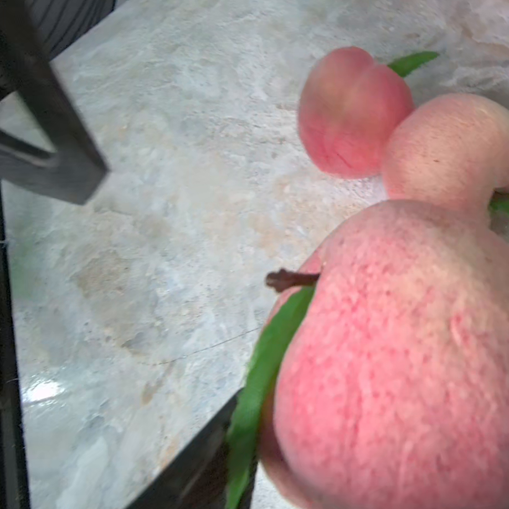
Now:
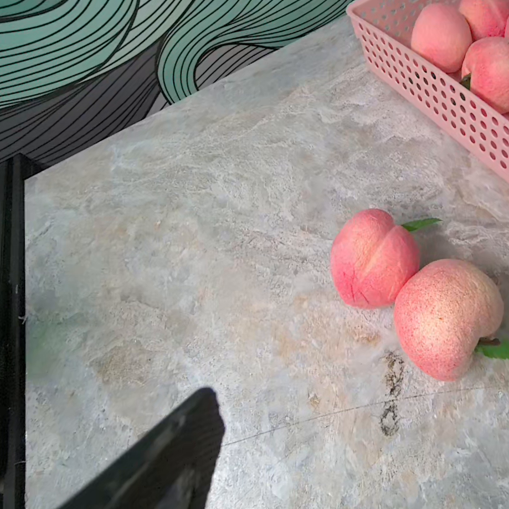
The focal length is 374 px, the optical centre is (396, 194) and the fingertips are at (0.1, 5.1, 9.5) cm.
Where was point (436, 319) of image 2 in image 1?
[430, 162]
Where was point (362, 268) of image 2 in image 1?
[333, 119]
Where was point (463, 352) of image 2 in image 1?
[471, 202]
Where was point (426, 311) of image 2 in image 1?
[417, 155]
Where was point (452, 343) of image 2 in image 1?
[455, 191]
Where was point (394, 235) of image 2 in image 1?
[372, 74]
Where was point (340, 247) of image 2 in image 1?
[305, 98]
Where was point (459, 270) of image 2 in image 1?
[462, 99]
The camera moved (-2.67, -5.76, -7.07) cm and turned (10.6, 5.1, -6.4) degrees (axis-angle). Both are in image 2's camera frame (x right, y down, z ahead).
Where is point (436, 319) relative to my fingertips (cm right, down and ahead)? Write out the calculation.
Match in image 1: (430, 162)
Lens distortion: small, but non-square pixels can throw off triangulation
Depth by eye ≈ 24.9 cm
Right of the camera ≈ 2.6 cm
Down from the camera ≈ 7.8 cm
Offset = (right, down, depth) − fingertips = (2.6, 7.8, 24.9) − (0.1, 5.1, 9.5) = (2.5, 2.7, 15.4) cm
Between the fingers? no
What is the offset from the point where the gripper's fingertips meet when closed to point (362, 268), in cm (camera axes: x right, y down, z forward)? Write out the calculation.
Match in image 1: (333, 119)
Lens distortion: small, but non-square pixels can throw off triangulation
Depth by eye ≈ 28.2 cm
Right of the camera ≈ -2.6 cm
Down from the camera ≈ 5.2 cm
Offset = (right, down, depth) − fingertips = (-2.6, 5.2, 28.2) − (0.1, 5.1, 9.5) = (-2.7, 0.1, 18.7) cm
Between the fingers? no
